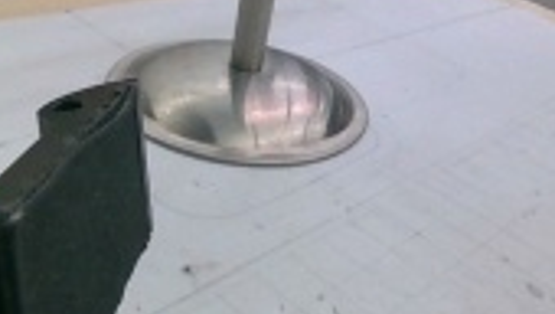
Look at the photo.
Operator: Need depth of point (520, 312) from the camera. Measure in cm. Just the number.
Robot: 29.1
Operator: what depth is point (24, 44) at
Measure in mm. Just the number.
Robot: 428
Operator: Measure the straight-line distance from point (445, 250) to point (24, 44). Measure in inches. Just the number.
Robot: 10.7
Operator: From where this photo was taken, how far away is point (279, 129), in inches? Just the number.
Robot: 14.9
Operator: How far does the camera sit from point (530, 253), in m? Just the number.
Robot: 0.326
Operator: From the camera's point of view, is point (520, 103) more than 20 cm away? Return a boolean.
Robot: True
